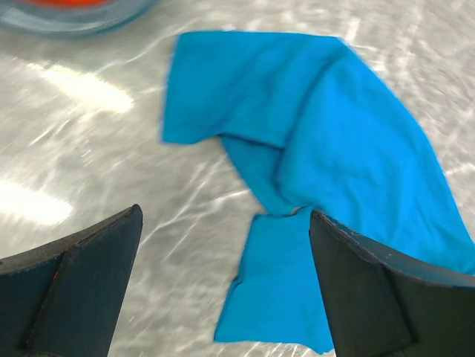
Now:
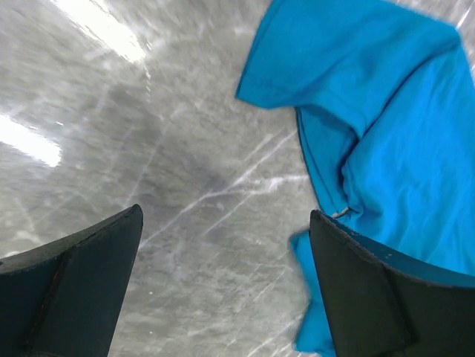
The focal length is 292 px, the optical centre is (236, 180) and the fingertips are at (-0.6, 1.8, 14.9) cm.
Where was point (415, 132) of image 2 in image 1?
[335, 132]
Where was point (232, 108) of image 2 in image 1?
[162, 151]
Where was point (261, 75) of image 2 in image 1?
[180, 118]
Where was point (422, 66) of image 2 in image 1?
[321, 77]
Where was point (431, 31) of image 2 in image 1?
[317, 46]
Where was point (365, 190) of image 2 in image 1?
[299, 191]
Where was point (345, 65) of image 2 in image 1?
[249, 93]
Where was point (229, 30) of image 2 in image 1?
[145, 92]
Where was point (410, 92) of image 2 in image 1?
[316, 100]
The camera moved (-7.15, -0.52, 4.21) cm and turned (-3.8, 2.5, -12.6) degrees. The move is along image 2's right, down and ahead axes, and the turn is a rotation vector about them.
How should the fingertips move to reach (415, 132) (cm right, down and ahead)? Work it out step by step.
Same point in image 1: (335, 132)
Lens distortion: small
With the camera's turn undone = (335, 132) rotated by (3.8, -2.5, 12.6) degrees = (332, 134)
Disparity in x = 332 − 415 = -83 px
Pixels from centre = 332 − 236 = 96 px
Depth = (focal length × move right − pixels from centre × move ahead) ÷ disparity = (292 × (-7.15) − 96 × 4.21) ÷ (-83) = (-2087.8 − 404.16) ÷ (-83) = -2491.96 ÷ (-83) = 30.0 cm
Right of the camera ≈ 18.6 cm
Down from the camera ≈ -5.0 cm
From the fingertips = (right, down, depth) − fingertips = (18.6, -5.0, 30.0) − (-0.6, 1.8, 14.9) = (19.2, -6.8, 15.1) cm
Would the fingertips close on that exact spot? no
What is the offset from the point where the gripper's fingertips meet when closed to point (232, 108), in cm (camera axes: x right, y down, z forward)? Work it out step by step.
Same point in image 1: (162, 151)
Lens distortion: small
With the camera's turn undone = (162, 151) rotated by (3.8, -2.5, 12.6) degrees = (158, 114)
Disparity in x = 158 − 232 = -74 px
Pixels from centre = 158 − 236 = -78 px
Depth = (focal length × move right − pixels from centre × move ahead) ÷ disparity = (292 × (-7.15) − (-78) × 4.21) ÷ (-74) = (-2087.8 − (-328.38)) ÷ (-74) = -1759.42 ÷ (-74) = 23.8 cm
Right of the camera = (x − centre x) × depth ÷ focal length = (232 − 236) × 23.8 ÷ 292 = -0.3 cm
Down from the camera = (y − centre y) × depth ÷ focal length = (108 − 180) × 23.8 ÷ 292 = -5.9 cm
From the fingertips = (right, down, depth) − fingertips = (-0.3, -5.9, 23.8) − (-0.6, 1.8, 14.9) = (0.3, -7.7, 8.9) cm
Would the fingertips close on that exact spot? no
